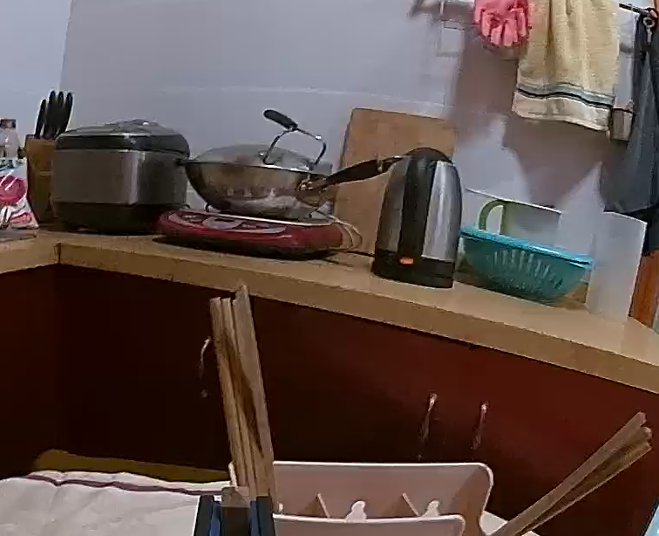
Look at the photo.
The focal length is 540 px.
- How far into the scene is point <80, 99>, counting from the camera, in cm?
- about 153.5 cm
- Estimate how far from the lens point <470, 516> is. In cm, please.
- about 35.7 cm
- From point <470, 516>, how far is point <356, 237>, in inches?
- about 37.0 in
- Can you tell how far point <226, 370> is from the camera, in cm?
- about 31.8 cm
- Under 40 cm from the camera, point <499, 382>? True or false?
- false
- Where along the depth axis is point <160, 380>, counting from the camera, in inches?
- about 34.4 in
